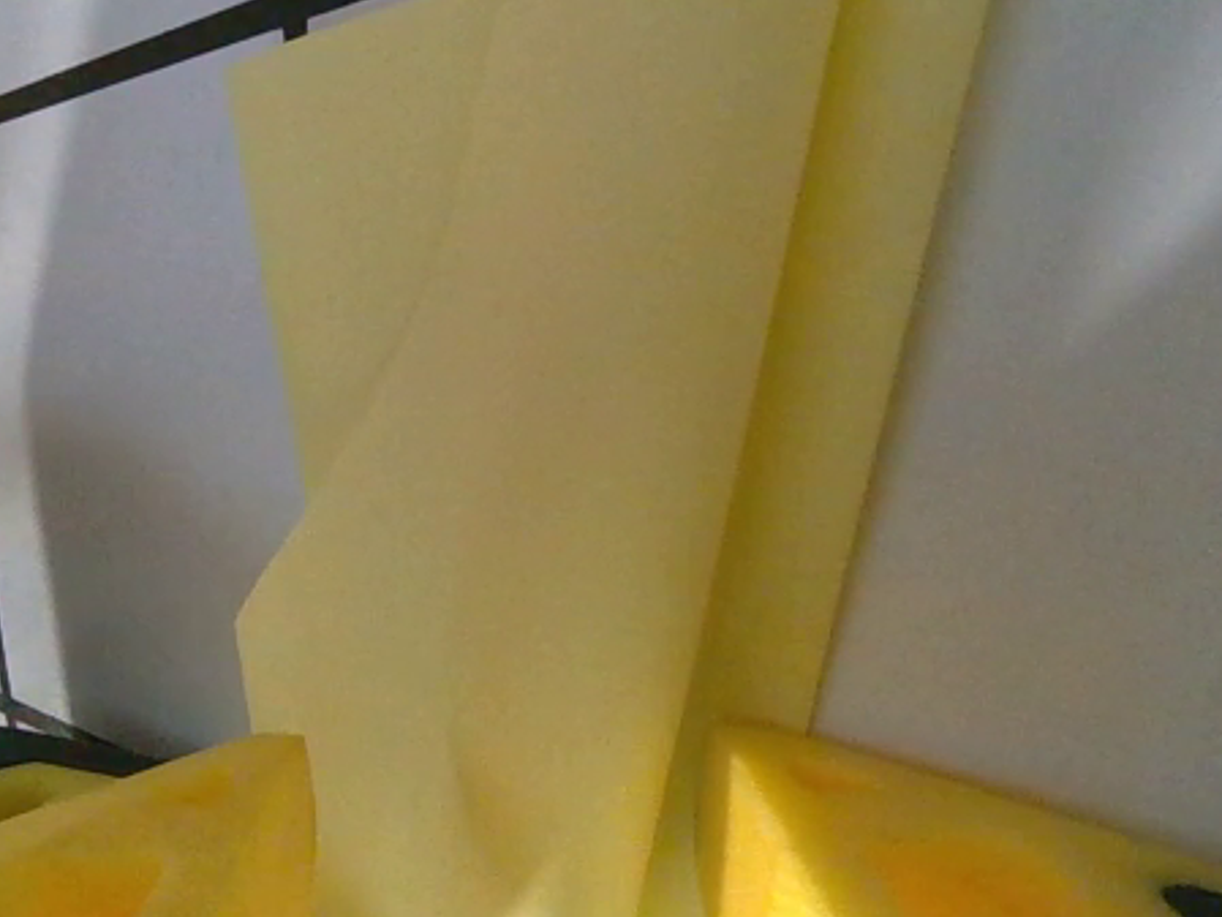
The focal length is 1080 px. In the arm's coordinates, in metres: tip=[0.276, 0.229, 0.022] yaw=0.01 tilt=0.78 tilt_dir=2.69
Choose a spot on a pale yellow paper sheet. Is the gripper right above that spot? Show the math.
Pale yellow paper sheet: at (474, 621)
Where the gripper would land: (516, 778)
Gap right in the picture ≈ -0.005 m
Gap up in the picture ≈ 0.013 m
Picture right, in the arm's axes = (cos(yaw), sin(yaw)) = (cos(0.01), sin(0.01)) = (1.000, 0.010)
Picture up, in the arm's axes = (-sin(yaw), cos(yaw)) = (-0.010, 1.000)
Move = gap right × picture right + gap up × picture up = -0.005 × (1.000, 0.010) + 0.013 × (-0.010, 1.000) = (-0.005, 0.013) m
Target = tip + move = (0.276, 0.229) + (-0.005, 0.013) = (0.271, 0.242) m
Distance to move = √((-0.005)² + 0.013²) = 0.014 m
Lined up (within 0.02 m)? 0.014 < 0.02, so yes
